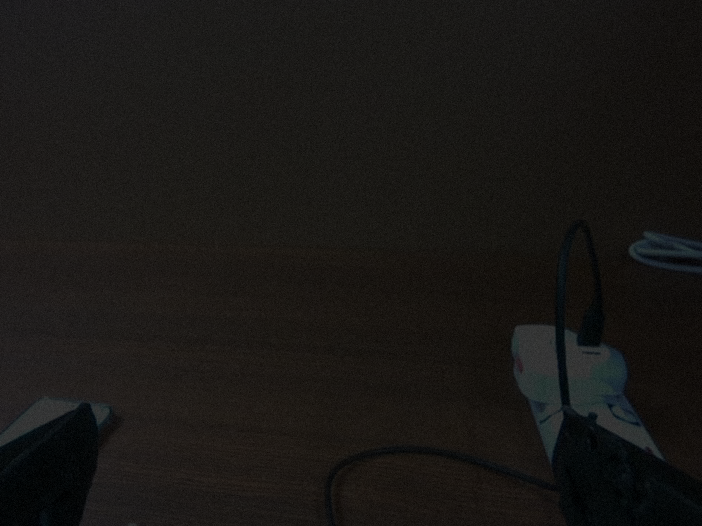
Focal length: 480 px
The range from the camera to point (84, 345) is 44 centimeters.
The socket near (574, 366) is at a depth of 33 centimeters.
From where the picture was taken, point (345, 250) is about 64 centimeters away.
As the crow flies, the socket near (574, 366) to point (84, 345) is 42 centimeters.
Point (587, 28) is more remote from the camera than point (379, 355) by 9 centimeters.
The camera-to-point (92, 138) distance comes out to 60 centimeters.
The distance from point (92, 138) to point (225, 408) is 44 centimeters.
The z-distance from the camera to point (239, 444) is 33 centimeters.
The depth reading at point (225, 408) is 36 centimeters.
